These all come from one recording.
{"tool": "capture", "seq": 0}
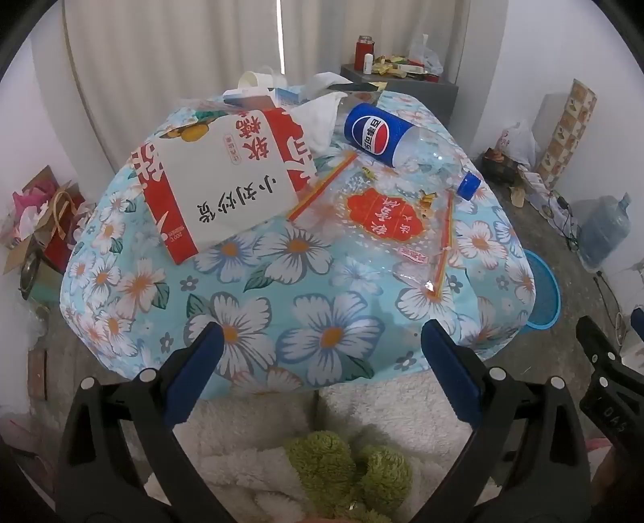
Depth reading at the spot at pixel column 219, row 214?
The spot at pixel column 219, row 214 appears at a camera distance of 21.8 centimetres.
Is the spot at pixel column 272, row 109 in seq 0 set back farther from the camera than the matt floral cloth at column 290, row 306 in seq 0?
yes
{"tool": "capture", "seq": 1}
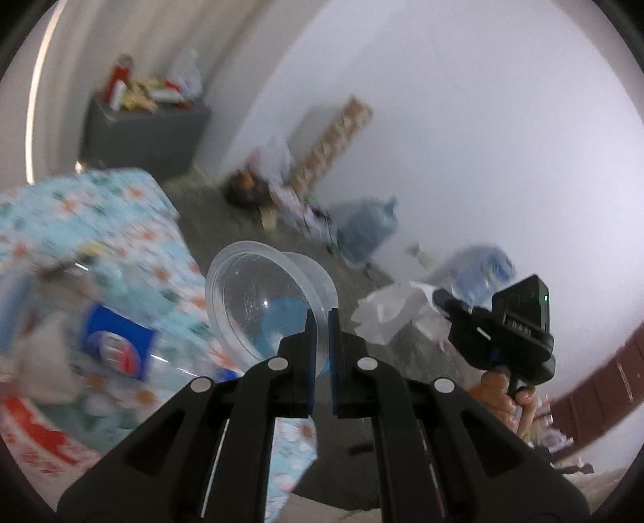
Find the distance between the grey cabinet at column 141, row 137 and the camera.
The camera sees the grey cabinet at column 141, row 137 at a depth of 67.2 centimetres.
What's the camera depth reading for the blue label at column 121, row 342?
Looking through the camera, the blue label at column 121, row 342 is about 15.9 centimetres away.
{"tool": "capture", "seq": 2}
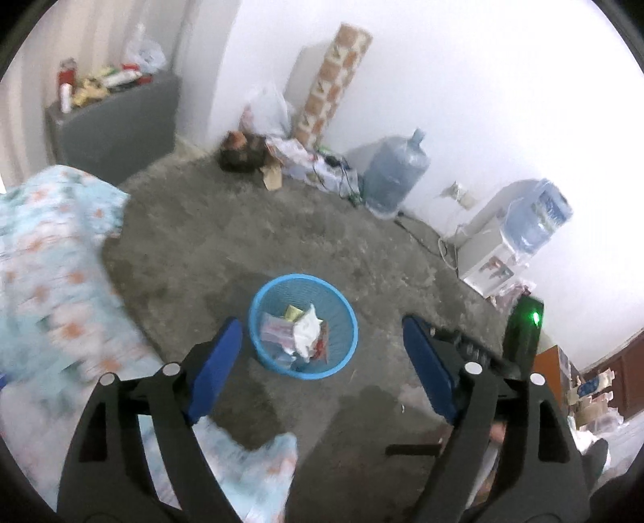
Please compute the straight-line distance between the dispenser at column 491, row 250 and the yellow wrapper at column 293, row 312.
A straight line from the dispenser at column 491, row 250 to the yellow wrapper at column 293, row 312 would be 105.8 centimetres long.
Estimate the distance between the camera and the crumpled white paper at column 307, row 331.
The camera sees the crumpled white paper at column 307, row 331 at a depth of 62.1 centimetres.
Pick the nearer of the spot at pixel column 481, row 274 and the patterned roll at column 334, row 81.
For the spot at pixel column 481, row 274 versus the patterned roll at column 334, row 81, closer to the camera is the patterned roll at column 334, row 81.
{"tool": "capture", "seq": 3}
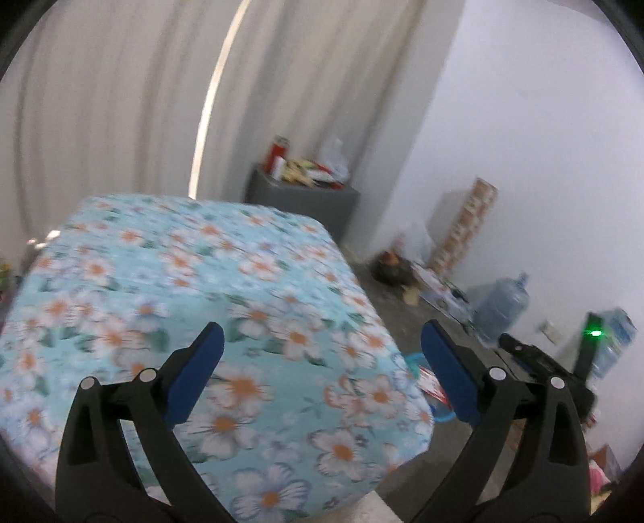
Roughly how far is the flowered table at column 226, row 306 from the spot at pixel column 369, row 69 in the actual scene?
The real-world distance between the flowered table at column 226, row 306 and the spot at pixel column 369, row 69 is approximately 151.4 centimetres.
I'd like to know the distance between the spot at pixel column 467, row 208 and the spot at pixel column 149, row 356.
The actual distance between the spot at pixel column 467, row 208 and the spot at pixel column 149, row 356 is close to 159.4 centimetres.
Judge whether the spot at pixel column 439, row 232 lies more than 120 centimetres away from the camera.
yes
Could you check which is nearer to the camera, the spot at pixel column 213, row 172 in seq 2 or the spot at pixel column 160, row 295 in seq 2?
The spot at pixel column 213, row 172 in seq 2 and the spot at pixel column 160, row 295 in seq 2 differ in depth, and the closer of them is the spot at pixel column 160, row 295 in seq 2.
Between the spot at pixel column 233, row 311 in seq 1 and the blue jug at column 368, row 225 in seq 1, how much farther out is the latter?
Seen from the camera, the blue jug at column 368, row 225 in seq 1 lies further off than the spot at pixel column 233, row 311 in seq 1 by about 126.2 centimetres.
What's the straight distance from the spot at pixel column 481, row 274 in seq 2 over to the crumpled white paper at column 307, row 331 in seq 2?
The crumpled white paper at column 307, row 331 in seq 2 lies at a distance from the spot at pixel column 481, row 274 in seq 2 of about 108.6 centimetres.
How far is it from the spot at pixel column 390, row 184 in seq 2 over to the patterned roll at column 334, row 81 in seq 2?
The actual distance between the spot at pixel column 390, row 184 in seq 2 and the patterned roll at column 334, row 81 in seq 2 is close to 58.0 centimetres.
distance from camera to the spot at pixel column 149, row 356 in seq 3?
The range from the camera to the spot at pixel column 149, row 356 in seq 3 is 20.3 centimetres.
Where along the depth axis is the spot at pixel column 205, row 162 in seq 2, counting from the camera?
The distance between the camera and the spot at pixel column 205, row 162 in seq 2 comes out to 101.9 centimetres.
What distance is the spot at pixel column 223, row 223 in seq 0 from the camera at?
Looking through the camera, the spot at pixel column 223, row 223 in seq 0 is about 22.0 centimetres away.
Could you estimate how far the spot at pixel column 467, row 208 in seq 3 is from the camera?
By my estimate, the spot at pixel column 467, row 208 in seq 3 is 131.6 centimetres from the camera.
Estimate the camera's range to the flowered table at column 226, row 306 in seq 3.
The distance between the camera and the flowered table at column 226, row 306 in seq 3 comes out to 30.5 centimetres.
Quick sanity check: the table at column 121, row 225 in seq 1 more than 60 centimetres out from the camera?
no
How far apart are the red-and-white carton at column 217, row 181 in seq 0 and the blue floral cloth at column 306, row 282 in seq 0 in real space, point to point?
The segment joining the red-and-white carton at column 217, row 181 in seq 0 and the blue floral cloth at column 306, row 282 in seq 0 has a length of 12.7 centimetres.
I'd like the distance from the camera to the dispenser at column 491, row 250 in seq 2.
The dispenser at column 491, row 250 in seq 2 is at a depth of 107.3 centimetres.
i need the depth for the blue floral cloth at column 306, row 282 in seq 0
The z-distance from the camera to the blue floral cloth at column 306, row 282 in seq 0 is 19.6 centimetres.
